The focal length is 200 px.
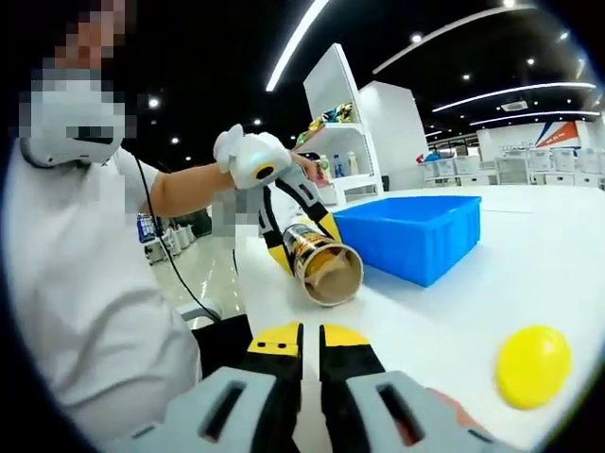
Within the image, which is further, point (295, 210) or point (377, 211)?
point (295, 210)

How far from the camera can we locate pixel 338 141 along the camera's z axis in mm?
1449

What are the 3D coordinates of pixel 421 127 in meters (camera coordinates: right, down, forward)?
(2.007, -1.853, 2.961)

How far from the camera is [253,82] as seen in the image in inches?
96.25

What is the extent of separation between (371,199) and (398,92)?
3.033 meters

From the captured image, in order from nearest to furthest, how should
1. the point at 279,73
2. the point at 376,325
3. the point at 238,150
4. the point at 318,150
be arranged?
the point at 376,325
the point at 238,150
the point at 318,150
the point at 279,73

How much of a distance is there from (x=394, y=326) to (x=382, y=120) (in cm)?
315.2

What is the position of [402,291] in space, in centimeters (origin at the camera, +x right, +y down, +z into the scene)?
(9.9, 7.0, 19.6)

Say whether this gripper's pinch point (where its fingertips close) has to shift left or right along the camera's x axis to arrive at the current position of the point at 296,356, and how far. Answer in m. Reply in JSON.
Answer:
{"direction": "left", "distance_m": 0.018}

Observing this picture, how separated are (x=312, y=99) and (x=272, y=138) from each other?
188.1 centimetres

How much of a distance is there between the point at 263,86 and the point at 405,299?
140.79 inches

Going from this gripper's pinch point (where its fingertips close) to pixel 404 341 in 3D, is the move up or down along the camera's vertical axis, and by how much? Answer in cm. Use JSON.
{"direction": "down", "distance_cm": 3.4}

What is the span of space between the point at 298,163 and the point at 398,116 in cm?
331.9

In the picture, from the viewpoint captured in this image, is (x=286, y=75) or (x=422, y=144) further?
(x=422, y=144)

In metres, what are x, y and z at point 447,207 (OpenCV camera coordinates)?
(0.227, -0.034, 0.279)

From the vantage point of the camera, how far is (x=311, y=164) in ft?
0.978

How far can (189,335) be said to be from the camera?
241mm

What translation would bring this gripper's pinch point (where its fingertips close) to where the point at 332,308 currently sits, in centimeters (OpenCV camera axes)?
(1.0, 3.2, 7.4)

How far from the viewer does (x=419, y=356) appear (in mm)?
105

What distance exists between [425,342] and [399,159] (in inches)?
121.30

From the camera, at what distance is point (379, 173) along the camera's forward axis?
1334 mm

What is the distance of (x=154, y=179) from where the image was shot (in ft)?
1.001

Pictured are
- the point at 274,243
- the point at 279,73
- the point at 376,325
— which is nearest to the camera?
the point at 376,325

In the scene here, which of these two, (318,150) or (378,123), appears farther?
(378,123)

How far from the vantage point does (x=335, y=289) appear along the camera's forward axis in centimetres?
21.7

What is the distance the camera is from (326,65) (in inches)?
51.12

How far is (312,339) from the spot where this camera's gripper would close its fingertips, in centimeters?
5.5
